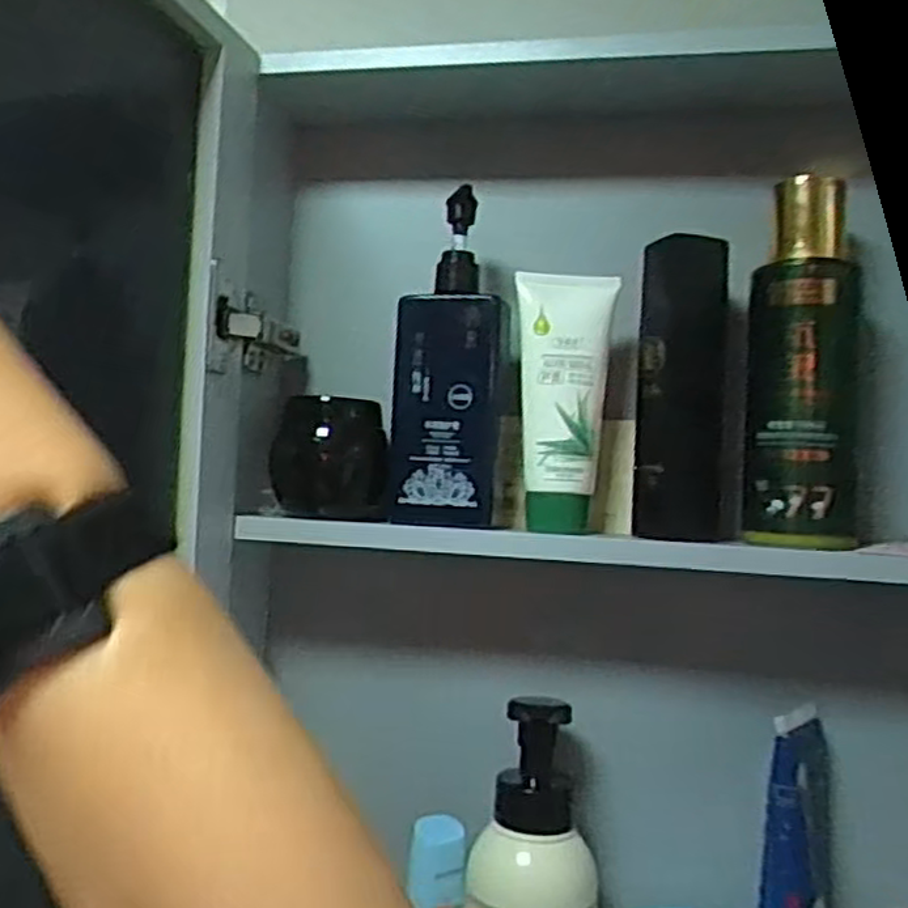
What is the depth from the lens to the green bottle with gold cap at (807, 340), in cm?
51.4
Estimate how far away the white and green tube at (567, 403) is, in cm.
53.4
